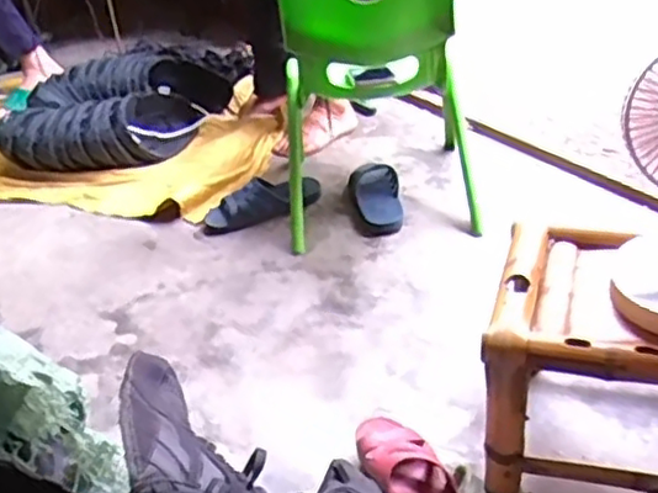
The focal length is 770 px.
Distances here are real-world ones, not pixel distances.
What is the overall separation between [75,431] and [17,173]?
104.5cm

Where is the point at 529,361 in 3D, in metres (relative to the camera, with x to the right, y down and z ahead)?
(0.220, 0.127, 0.841)

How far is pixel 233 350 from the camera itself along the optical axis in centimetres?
127.3

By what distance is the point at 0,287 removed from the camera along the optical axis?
149.7cm

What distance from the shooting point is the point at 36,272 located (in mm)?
1537

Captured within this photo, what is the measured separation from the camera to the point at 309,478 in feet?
3.479

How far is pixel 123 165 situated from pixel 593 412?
1191 mm

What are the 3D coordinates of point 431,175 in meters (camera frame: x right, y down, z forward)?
(0.224, -0.154, 1.668)

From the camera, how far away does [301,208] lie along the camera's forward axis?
1560mm

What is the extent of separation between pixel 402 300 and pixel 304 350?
0.195 meters

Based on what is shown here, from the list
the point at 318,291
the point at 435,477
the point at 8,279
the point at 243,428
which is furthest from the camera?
the point at 8,279

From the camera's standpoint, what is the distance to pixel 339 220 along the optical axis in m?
1.568

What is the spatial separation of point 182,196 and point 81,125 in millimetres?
326

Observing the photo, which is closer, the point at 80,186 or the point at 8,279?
the point at 8,279

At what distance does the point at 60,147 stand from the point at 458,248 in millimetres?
946

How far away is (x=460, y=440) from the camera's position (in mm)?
1073

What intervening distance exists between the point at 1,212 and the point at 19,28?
0.622m

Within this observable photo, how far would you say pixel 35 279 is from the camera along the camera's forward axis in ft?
4.977

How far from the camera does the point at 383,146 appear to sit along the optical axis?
1.799 m

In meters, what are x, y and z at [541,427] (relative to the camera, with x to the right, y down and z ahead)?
(0.295, 0.251, 1.060)

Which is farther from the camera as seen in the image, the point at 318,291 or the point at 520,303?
the point at 318,291

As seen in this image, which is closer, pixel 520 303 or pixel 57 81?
pixel 520 303

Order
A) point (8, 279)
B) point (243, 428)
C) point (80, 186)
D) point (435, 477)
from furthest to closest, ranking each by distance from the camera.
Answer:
point (80, 186)
point (8, 279)
point (243, 428)
point (435, 477)
